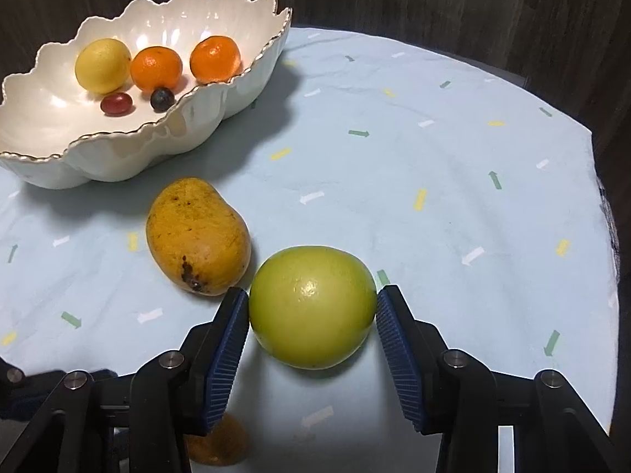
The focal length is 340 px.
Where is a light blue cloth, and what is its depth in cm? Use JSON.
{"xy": [412, 200], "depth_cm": 19.4}
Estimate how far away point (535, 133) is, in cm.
22.8
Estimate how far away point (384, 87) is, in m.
0.272
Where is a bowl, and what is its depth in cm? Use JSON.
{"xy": [51, 132], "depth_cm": 24.1}
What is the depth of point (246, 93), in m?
0.201
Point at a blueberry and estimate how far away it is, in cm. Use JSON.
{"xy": [161, 98], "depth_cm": 24.6}
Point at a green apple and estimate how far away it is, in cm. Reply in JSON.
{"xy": [311, 297], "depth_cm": 10.5}
